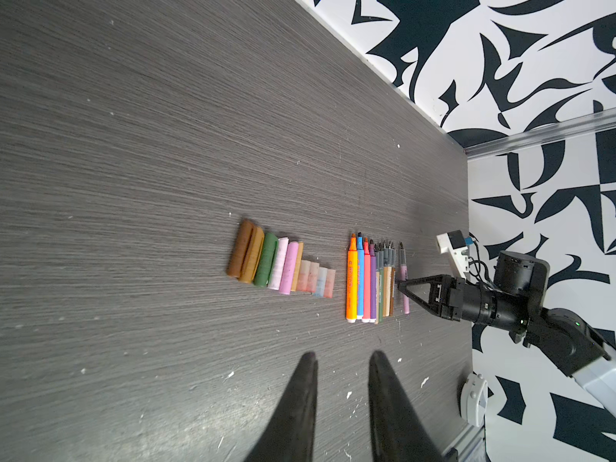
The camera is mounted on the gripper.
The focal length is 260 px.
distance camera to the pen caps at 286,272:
31.2 cm
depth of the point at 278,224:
32.6 cm
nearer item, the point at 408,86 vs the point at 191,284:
The point at 191,284
